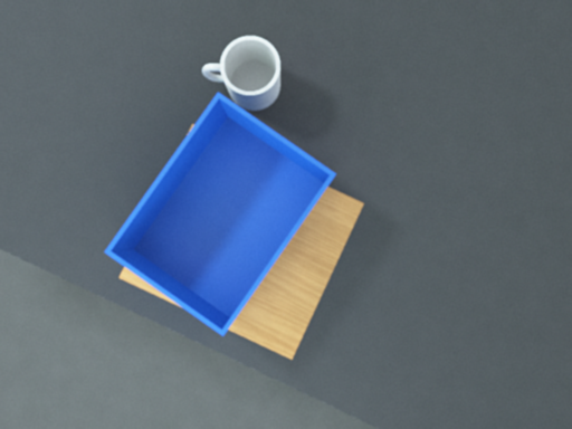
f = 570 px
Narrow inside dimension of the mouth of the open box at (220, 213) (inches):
7.2
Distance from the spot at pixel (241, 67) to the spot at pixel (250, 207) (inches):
8.6
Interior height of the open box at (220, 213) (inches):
4.5
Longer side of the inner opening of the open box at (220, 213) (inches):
9.9
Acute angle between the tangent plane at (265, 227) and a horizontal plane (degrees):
0
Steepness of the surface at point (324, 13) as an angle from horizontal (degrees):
0
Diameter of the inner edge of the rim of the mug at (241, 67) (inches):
2.9
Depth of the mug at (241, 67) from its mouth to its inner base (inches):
3.6
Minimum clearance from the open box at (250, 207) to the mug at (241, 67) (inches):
0.7
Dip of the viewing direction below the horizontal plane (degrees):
87
